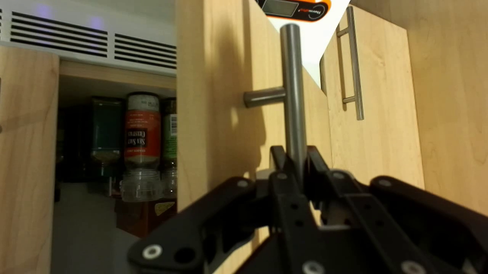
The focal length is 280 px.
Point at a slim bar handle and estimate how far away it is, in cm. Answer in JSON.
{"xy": [293, 87], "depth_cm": 15.4}
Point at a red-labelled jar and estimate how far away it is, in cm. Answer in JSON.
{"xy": [142, 133], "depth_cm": 34.3}
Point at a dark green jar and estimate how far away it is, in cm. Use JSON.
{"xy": [107, 129], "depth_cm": 35.7}
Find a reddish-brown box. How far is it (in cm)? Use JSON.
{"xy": [141, 217], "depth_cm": 43.8}
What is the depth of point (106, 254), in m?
0.522
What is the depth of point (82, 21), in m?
0.298
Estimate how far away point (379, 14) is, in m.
0.740
